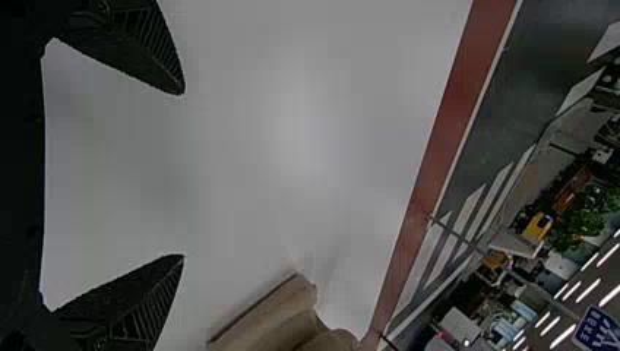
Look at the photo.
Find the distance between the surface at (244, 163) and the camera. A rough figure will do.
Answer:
roughly 31cm
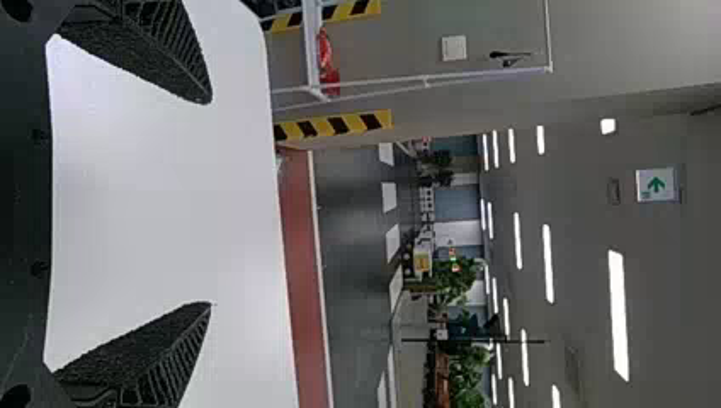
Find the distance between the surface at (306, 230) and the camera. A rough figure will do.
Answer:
roughly 300cm
